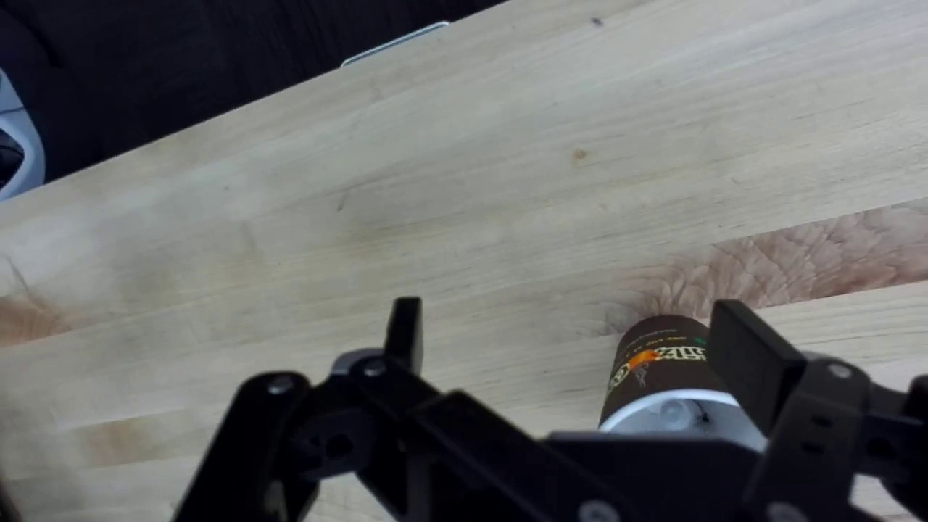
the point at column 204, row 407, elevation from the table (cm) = 0.0
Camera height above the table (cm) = 29.6
